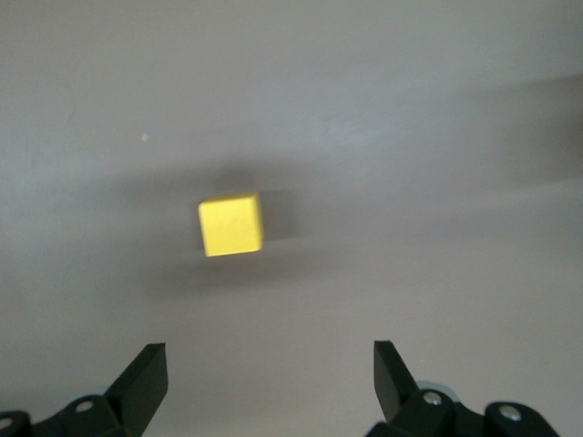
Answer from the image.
(1) Is the surface at <98, 299> nearer than 180 mm to the camera or not? (Y/N)
Solution: N
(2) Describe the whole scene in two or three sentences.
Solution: A yellow block sits on a plain grey surface, with soft shadows around it. Two black gripper fingers reach in from the bottom corners of the view, spaced well apart.
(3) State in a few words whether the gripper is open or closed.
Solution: It is open.
(4) Compute the norm of the vector from the block at <232, 227> to the surface at <98, 299>. Tell me briefly.
Solution: Somewhere around 186 mm.
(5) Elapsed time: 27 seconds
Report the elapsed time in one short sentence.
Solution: The elapsed time is 27 seconds.
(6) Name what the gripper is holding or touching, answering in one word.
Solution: Nothing
(7) between the block at <232, 227> and the surface at <412, 394> which is further from camera
Tell me briefly.
Solution: Looks like the block at <232, 227>.
(8) Please tell me whether the surface at <450, 327> or the surface at <128, 32> is farther from the camera. Answer in a sentence.
Solution: The surface at <450, 327> lies farther out.
